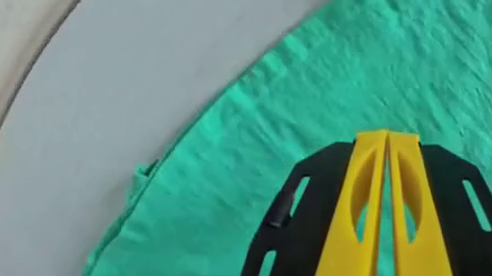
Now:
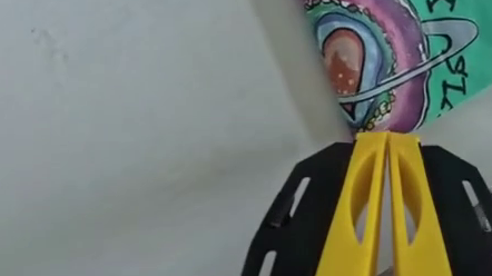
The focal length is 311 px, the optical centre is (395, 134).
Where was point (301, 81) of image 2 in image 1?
out of view
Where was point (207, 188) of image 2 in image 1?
out of view
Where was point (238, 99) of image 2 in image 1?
out of view
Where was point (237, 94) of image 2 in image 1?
out of view
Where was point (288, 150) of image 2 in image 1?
out of view
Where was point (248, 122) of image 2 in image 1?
out of view
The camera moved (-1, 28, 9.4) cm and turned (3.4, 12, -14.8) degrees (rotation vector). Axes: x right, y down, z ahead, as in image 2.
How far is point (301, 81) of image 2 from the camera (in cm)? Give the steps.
In image 1: out of view, so can't triangulate
Estimated depth: about 20.2 cm
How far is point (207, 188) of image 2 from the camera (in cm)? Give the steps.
In image 1: out of view, so can't triangulate
Estimated depth: about 18.1 cm
